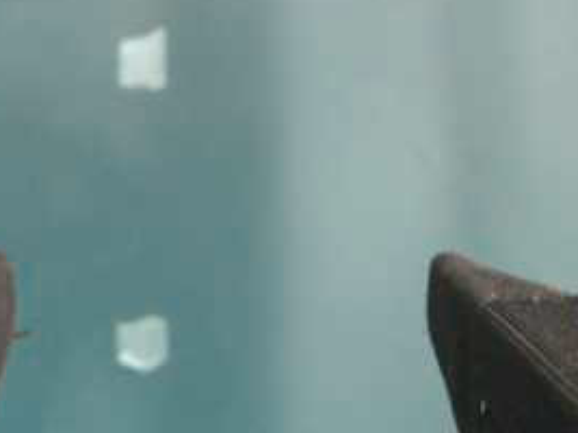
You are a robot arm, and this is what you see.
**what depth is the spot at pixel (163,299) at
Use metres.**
Close to 0.293 m.

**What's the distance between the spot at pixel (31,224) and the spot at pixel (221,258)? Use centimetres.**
I get 4.2 cm.

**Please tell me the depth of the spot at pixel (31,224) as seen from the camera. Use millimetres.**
Depth: 297 mm.

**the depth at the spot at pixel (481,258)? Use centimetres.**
Maybe 30.5 cm.

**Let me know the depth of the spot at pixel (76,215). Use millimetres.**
The spot at pixel (76,215) sits about 299 mm away.

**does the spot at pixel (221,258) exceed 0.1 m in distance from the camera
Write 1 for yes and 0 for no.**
1

